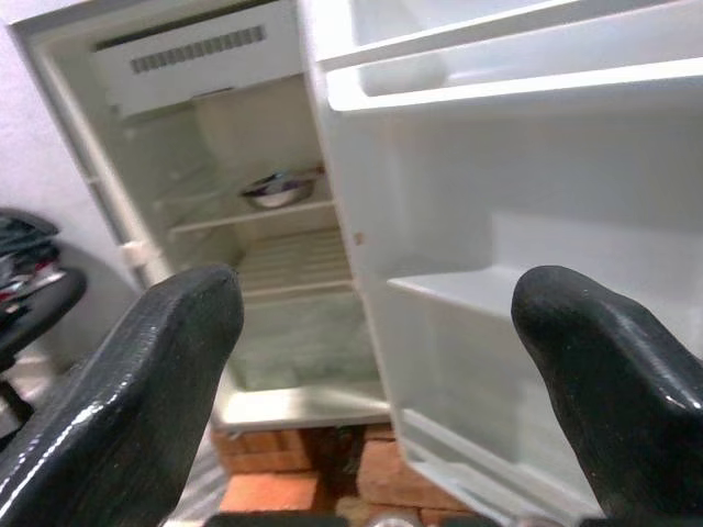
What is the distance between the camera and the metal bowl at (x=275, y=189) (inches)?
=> Looks like 31.6 in.
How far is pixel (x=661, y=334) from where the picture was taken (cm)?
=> I'd estimate 6.7 cm.
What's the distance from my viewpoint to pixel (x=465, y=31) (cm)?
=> Roughly 32.6 cm.
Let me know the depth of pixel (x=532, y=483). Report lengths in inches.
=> It's about 23.1 in away.
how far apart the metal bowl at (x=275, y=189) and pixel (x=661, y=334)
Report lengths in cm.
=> About 77.1 cm apart.
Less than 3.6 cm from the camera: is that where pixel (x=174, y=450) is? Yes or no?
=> No.
